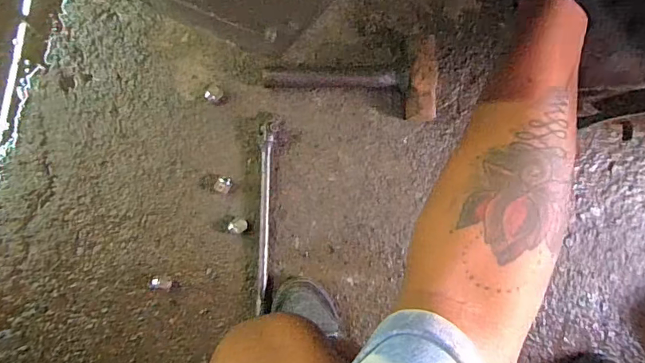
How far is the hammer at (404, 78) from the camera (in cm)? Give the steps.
Edge pixels: (262, 75), (439, 75)
Actual span across the view ≈ 26.2 cm
Span in the image = 439 - 262 = 177 px
Focal length ≈ 450 px
Distance = focal length * actual span / span in the image = 450 * 26.2 / 177 = 66.6 cm
